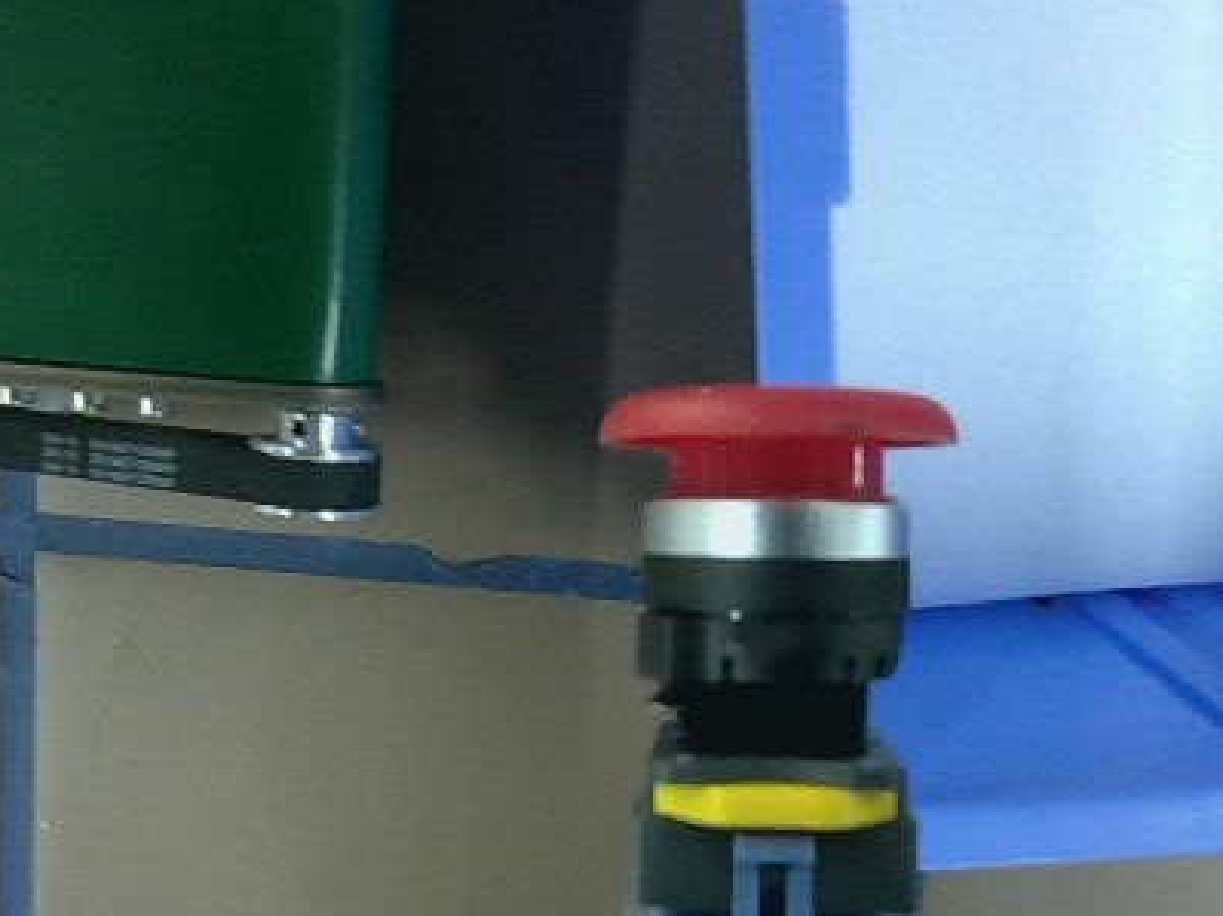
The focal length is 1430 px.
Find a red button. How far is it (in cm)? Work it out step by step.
Location: (737, 439)
Edge pixels: (602, 439), (936, 445)
Size in pixels = √((936 − 602)² + (445 − 439)²) = 334 px
True size ≈ 3.6 cm
Depth = focal length × true size ÷ size in pixels = 1430 × 3.6 ÷ 334 = 15.4 cm
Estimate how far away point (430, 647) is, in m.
0.372
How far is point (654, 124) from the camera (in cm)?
34.3
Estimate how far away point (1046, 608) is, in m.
0.340
